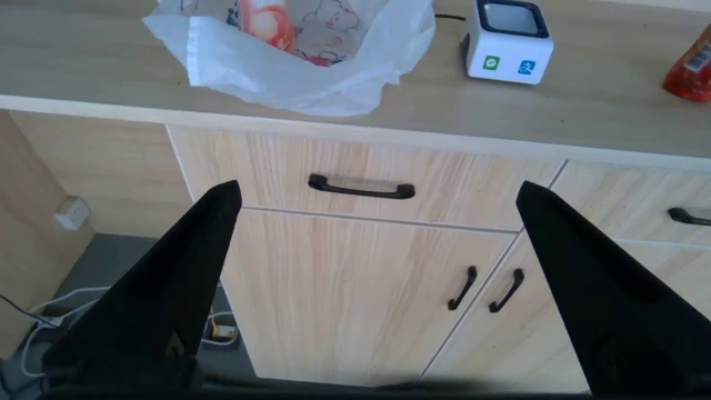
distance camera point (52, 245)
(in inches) 46.3 in.
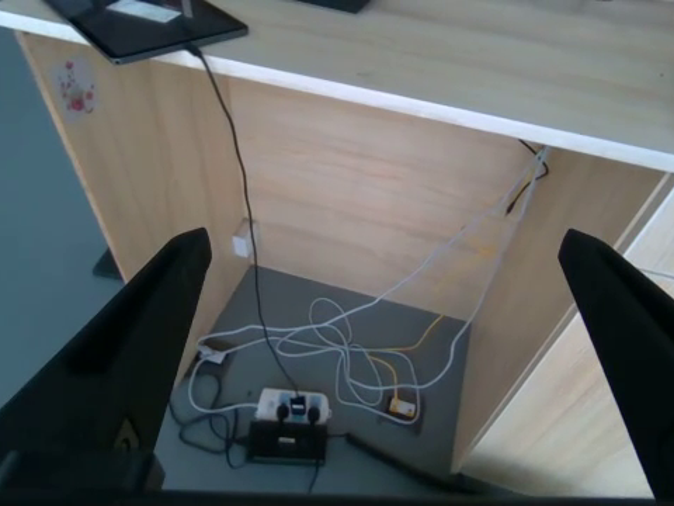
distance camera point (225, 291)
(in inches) 54.7 in.
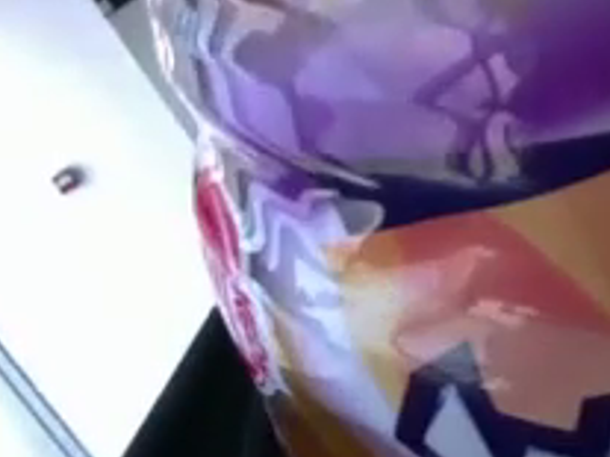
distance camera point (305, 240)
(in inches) 2.7 in.
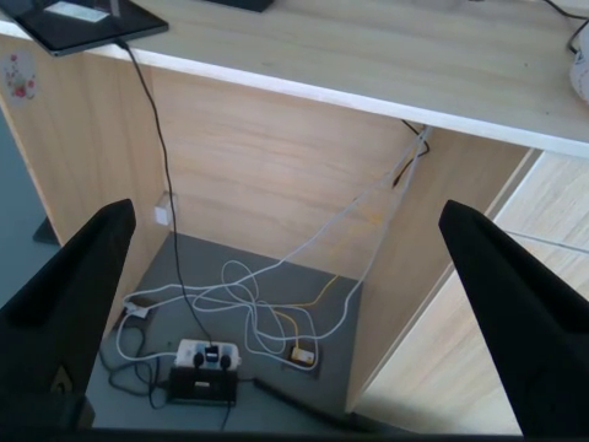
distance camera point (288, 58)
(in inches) 20.5 in.
